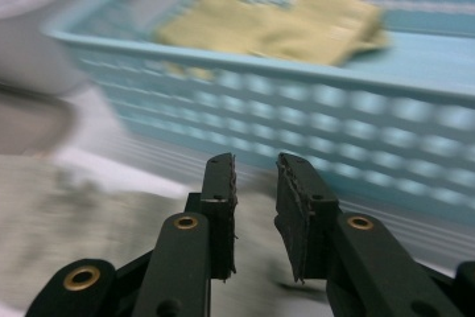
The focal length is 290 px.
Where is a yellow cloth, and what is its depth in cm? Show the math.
Pixel: (316, 31)
Opposite edges: (156, 32), (383, 32)
Apparent size = 383 - 156 = 227 px
Real size: about 18.7 cm
Depth = focal length * real size / apparent size = 290 * 18.7 / 227 = 23.9 cm
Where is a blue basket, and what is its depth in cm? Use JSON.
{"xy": [395, 120], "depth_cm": 11.1}
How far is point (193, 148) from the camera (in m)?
0.197
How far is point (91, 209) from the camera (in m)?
0.177
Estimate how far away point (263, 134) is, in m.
0.152
